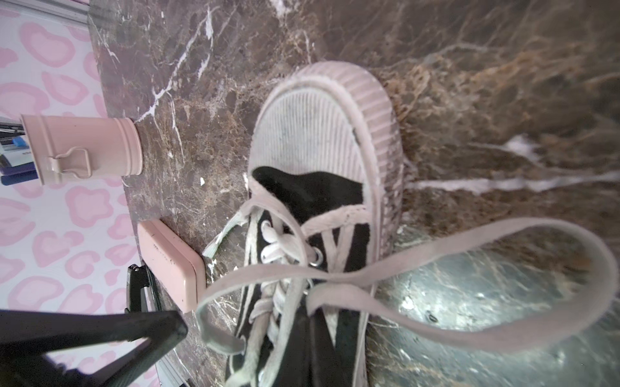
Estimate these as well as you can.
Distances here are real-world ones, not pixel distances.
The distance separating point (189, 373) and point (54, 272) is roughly 14.2in.
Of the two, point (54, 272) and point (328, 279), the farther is point (54, 272).
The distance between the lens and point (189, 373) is 17.0in.
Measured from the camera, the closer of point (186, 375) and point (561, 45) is point (561, 45).
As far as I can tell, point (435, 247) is 4.2in from the camera.
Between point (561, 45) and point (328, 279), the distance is 4.4in.
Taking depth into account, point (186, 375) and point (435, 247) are 22.6in apart.
